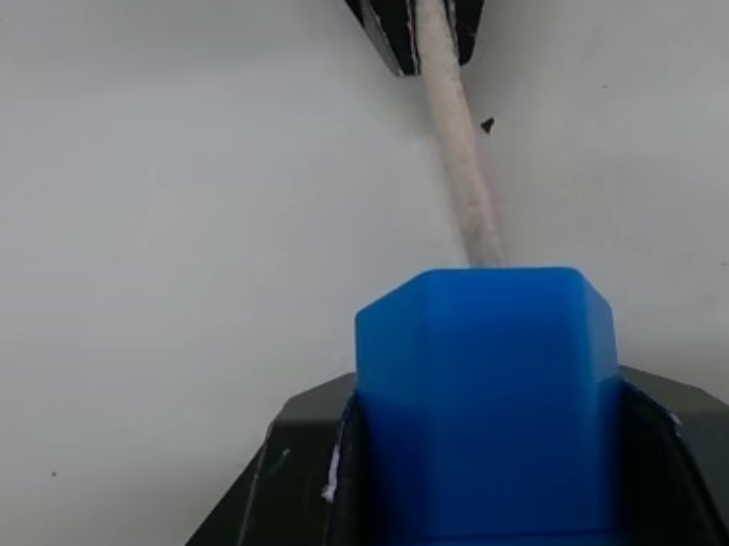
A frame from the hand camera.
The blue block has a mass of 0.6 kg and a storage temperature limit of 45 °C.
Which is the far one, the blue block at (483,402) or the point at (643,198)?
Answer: point at (643,198)
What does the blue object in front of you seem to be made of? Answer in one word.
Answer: Plastic
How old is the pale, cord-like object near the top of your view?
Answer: Can't tell from the photo.
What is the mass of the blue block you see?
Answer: 0.6 kg
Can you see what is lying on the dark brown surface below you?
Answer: The surface is actually pale grey or white, not dark brown.
